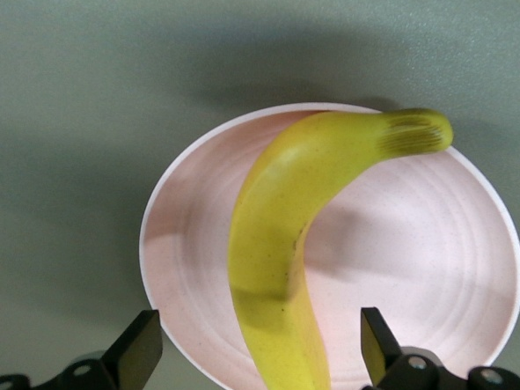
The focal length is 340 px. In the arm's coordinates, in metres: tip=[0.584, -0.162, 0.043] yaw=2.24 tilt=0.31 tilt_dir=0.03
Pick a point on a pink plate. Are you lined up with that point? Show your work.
Pink plate: pixel (440, 252)
Where the gripper would land: (261, 314)
Error right in the image ≈ 0.087 m
Error up in the image ≈ 0.021 m
Image right, in the arm's axes = (cos(yaw), sin(yaw)) = (cos(2.24), sin(2.24)) = (-0.620, 0.784)
Image up, in the arm's axes = (-sin(yaw), cos(yaw)) = (-0.784, -0.620)
Move = error right × image right + error up × image up = 0.087 × (-0.620, 0.784) + 0.021 × (-0.784, -0.620) = (-0.070, 0.055) m
Goal = tip + move = (0.584, -0.162) + (-0.070, 0.055) = (0.514, -0.107) m
Distance to move = √((-0.070)² + 0.055²) = 0.089 m
Lined up (within 0.02 m)? 0.089 ≥ 0.02, so no
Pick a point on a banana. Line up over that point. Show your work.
Banana: pixel (290, 269)
Where the gripper would land: (261, 314)
Error right in the image ≈ 0.013 m
Error up in the image ≈ 0.023 m
Image right, in the arm's axes = (cos(yaw), sin(yaw)) = (cos(2.24), sin(2.24)) = (-0.620, 0.784)
Image up, in the arm's axes = (-sin(yaw), cos(yaw)) = (-0.784, -0.620)
Move = error right × image right + error up × image up = 0.013 × (-0.620, 0.784) + 0.023 × (-0.784, -0.620) = (-0.026, -0.004) m
Goal = tip + move = (0.584, -0.162) + (-0.026, -0.004) = (0.558, -0.166) m
Distance to move = √((-0.026)² + (-0.004)²) = 0.026 m
Lined up before the move (within 0.02 m)? 0.026 ≥ 0.02, so no
